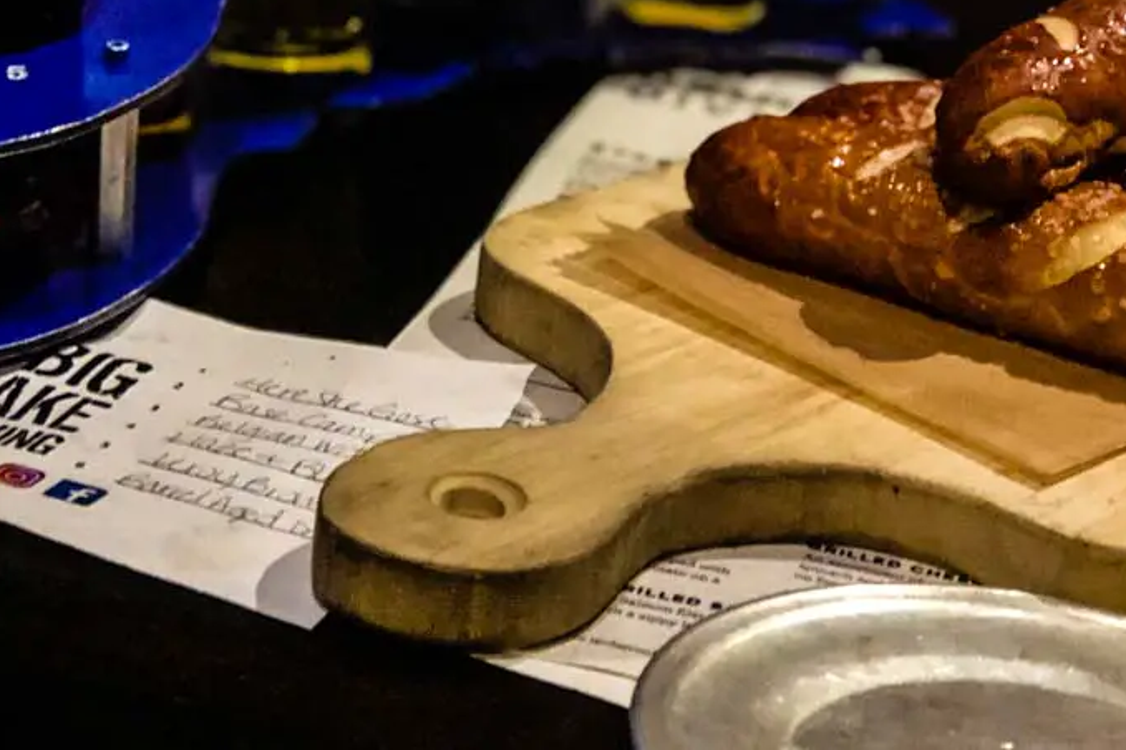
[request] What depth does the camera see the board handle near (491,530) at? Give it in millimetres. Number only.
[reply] 667
